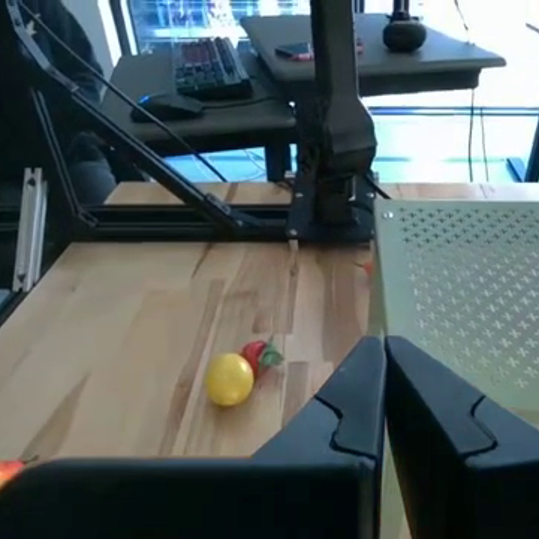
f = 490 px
Give me the range from the camera to the small red toy strawberry at (259, 351). Answer in mm. Return JSON.

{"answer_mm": 458}

How wide is the yellow lemon where the fingers would close on it, in mm? Return JSON.

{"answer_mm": 41}

